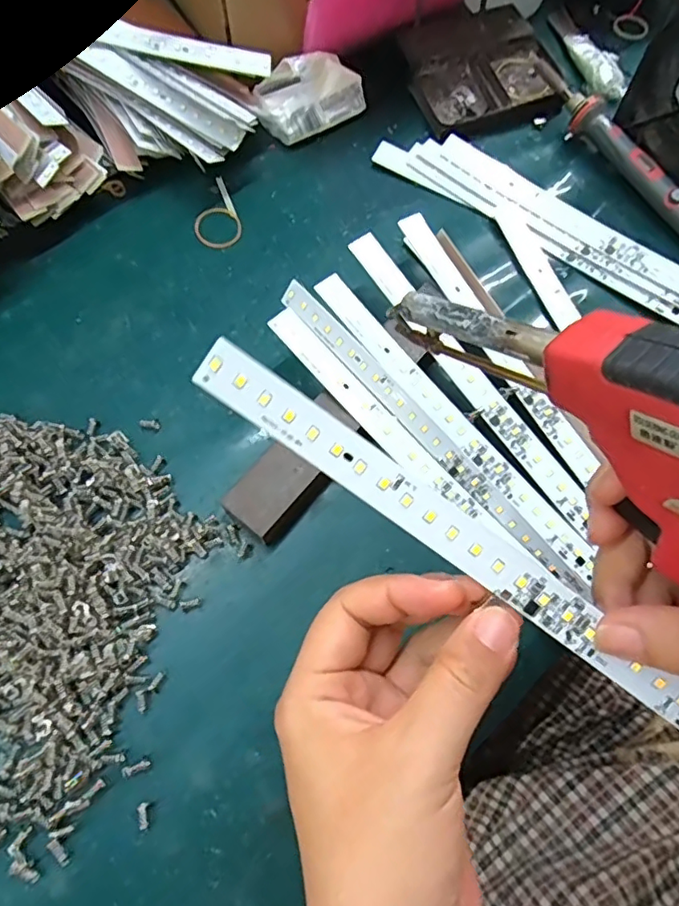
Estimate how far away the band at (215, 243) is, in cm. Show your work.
Edge pixels: (193, 228), (242, 228)
Real size ≈ 3.5 cm
Apparent size = 242 - 193 = 49 px
Focal length ≈ 560 px
Depth = focal length × real size / apparent size = 560 × 3.5 / 49 = 40.0 cm
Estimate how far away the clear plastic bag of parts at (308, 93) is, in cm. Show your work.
Edge pixels: (257, 117), (358, 73)
Real size ≈ 8.4 cm
Apparent size = √((358 - 257)² + (117 - 73)²) = 110 px
Depth = focal length × real size / apparent size = 560 × 8.4 / 110 = 42.8 cm
